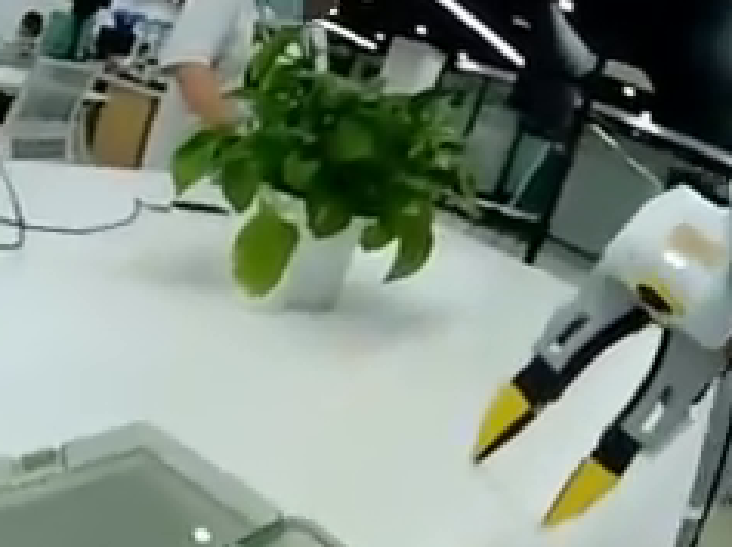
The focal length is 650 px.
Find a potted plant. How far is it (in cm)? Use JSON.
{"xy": [338, 168], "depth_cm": 68.7}
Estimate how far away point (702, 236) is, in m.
0.28
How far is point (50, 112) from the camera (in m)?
2.51
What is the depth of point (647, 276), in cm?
28.6
